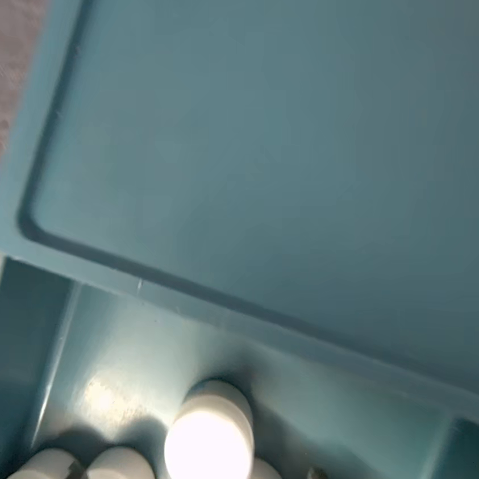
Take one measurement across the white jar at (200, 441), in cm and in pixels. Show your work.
Real size ≈ 3.3 cm
Edges: (165, 441), (253, 441)
Size in pixels = 253 − 165 = 88 px
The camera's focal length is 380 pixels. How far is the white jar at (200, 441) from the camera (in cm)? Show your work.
Depth = focal length × real size ÷ size in pixels = 380 × 3.3 ÷ 88 = 14.2 cm
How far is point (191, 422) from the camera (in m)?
0.144
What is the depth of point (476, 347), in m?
0.094
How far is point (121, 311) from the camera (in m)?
0.178
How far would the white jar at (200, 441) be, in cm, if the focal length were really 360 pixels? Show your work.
Depth = focal length × real size ÷ size in pixels = 360 × 3.3 ÷ 88 = 13.5 cm
